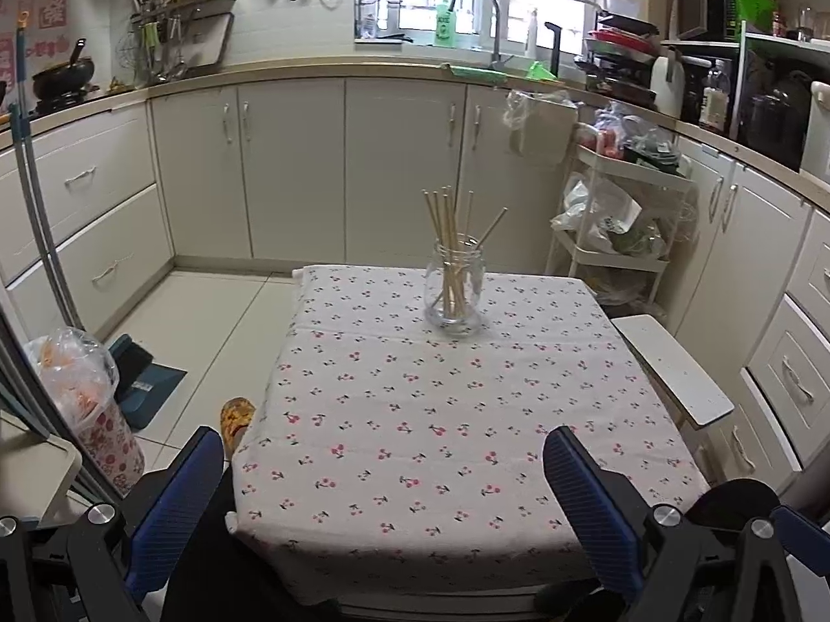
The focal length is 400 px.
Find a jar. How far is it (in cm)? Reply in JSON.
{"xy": [454, 281], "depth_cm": 55.3}
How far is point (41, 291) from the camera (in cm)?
82.1
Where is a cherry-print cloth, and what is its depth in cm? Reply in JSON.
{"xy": [389, 456], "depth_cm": 39.6}
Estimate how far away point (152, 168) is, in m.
1.282
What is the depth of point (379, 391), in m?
0.474
